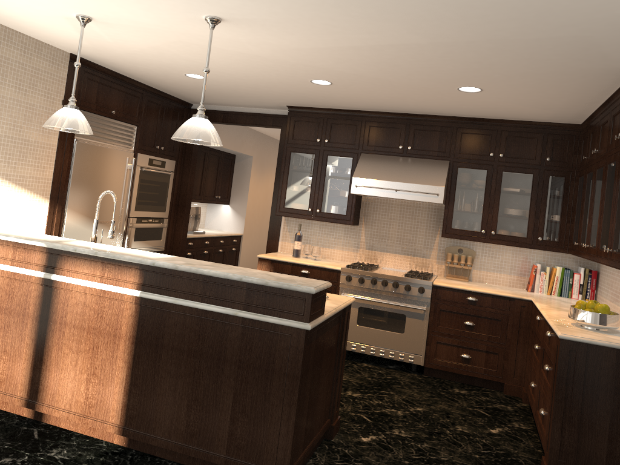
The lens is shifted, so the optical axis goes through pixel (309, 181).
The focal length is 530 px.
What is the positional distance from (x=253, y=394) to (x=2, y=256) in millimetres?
1844

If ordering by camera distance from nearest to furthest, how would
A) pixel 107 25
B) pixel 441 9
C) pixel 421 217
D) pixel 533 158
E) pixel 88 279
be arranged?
pixel 441 9, pixel 88 279, pixel 107 25, pixel 533 158, pixel 421 217

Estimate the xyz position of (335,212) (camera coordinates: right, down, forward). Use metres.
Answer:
(0.27, 0.34, 5.84)

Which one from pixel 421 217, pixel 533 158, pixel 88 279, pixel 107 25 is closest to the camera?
pixel 88 279

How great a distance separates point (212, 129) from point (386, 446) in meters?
2.34

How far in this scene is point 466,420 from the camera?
4.13 meters

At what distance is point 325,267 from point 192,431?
276cm

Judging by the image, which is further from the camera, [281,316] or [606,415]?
[606,415]

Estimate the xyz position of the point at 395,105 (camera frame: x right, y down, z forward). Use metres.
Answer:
(0.85, -0.76, 5.31)

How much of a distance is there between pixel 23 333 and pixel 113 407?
2.50 ft

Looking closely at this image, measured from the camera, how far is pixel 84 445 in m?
3.04

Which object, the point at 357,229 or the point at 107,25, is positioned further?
the point at 357,229

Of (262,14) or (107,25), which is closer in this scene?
(262,14)

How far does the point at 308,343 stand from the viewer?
2836mm

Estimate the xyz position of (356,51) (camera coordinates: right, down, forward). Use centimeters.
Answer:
(32, -90, 368)

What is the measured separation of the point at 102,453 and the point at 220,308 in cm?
108

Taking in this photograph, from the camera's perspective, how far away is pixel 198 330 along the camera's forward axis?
292 centimetres

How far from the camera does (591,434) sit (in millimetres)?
3209

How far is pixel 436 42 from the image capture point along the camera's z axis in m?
3.27

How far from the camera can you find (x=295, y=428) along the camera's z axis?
2727 millimetres

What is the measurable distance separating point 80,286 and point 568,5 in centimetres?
302

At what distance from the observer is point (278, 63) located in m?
4.24

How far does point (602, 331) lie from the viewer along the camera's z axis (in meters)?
3.54
